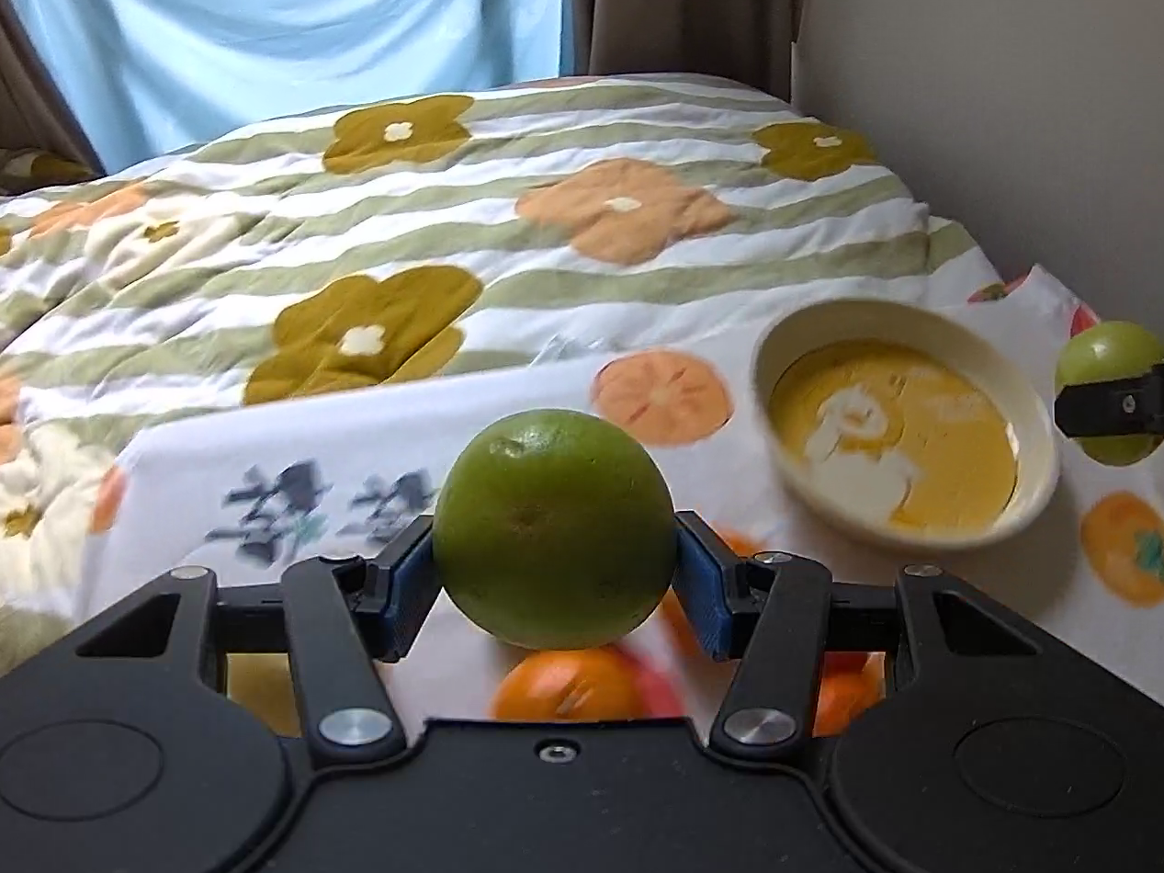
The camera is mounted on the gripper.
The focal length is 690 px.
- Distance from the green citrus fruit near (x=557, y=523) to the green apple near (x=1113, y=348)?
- I'd say 211 mm.
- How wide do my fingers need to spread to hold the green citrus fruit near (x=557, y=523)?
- It's about 47 mm across.
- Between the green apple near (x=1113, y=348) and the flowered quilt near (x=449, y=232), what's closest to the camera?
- The green apple.
